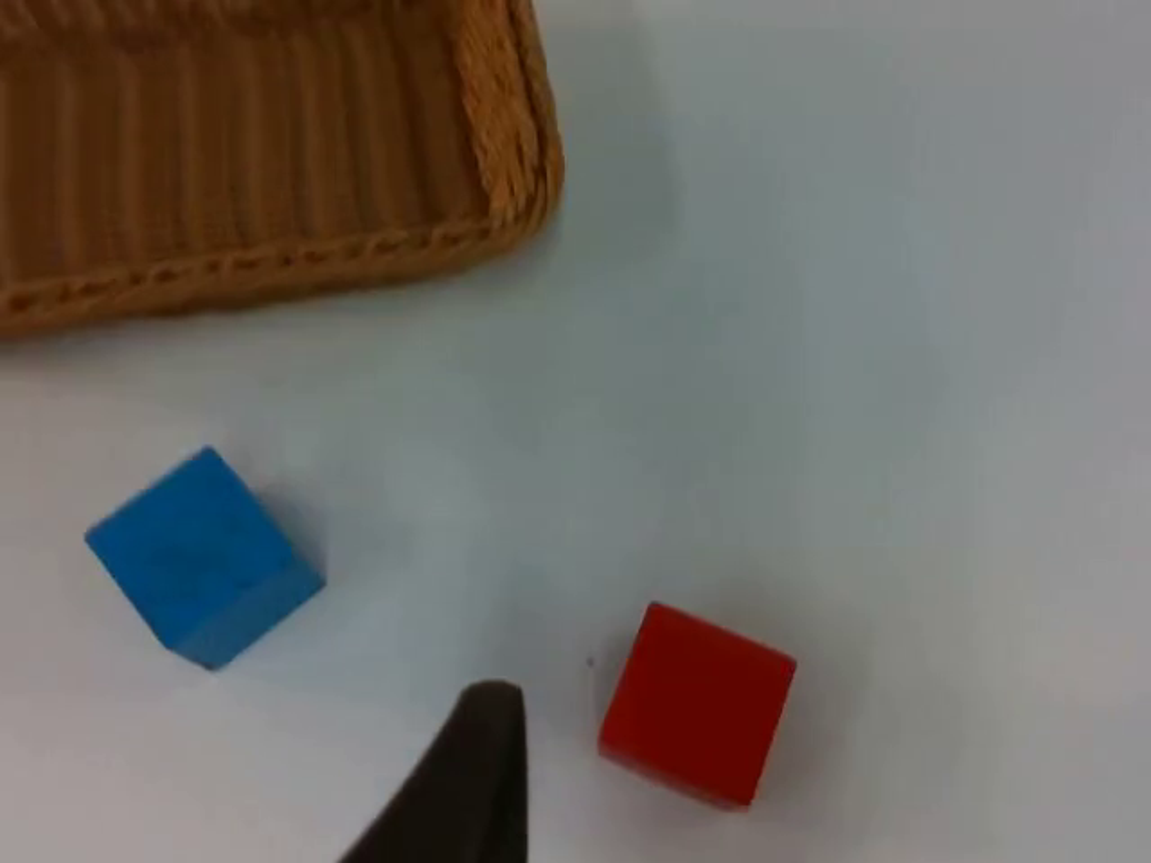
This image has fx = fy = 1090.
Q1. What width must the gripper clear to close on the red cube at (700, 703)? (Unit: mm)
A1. About 48 mm.

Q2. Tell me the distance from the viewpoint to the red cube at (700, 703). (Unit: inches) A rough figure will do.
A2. About 13 in.

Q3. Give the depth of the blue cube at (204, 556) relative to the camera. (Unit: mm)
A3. About 348 mm.

